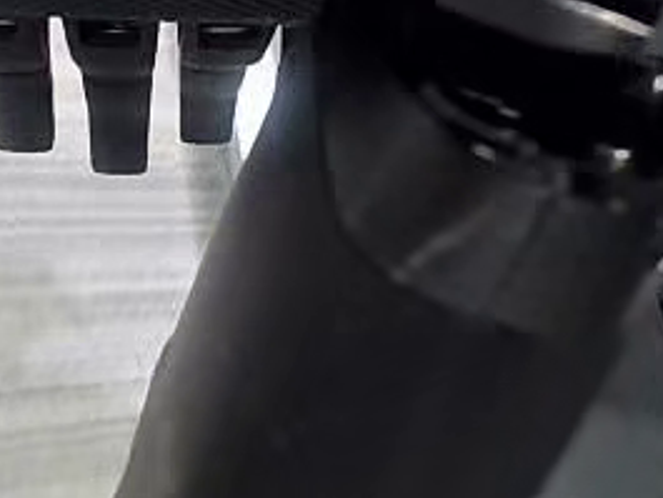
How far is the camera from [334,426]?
65 millimetres

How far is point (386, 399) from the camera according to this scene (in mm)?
63

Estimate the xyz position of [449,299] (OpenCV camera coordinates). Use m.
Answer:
(0.008, 0.004, 0.059)

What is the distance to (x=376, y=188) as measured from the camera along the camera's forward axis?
0.06 meters

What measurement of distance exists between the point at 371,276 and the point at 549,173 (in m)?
0.01

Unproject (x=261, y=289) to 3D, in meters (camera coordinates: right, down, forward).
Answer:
(-0.006, 0.003, 0.065)

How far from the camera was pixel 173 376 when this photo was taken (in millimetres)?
76

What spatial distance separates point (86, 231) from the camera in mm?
612

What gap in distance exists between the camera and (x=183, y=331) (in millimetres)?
75

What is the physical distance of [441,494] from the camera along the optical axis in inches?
2.68

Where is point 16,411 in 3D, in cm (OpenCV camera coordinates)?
(-23.5, 12.1, 54.6)

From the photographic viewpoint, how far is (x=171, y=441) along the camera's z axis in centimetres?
7.6

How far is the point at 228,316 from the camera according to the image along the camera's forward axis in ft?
0.22
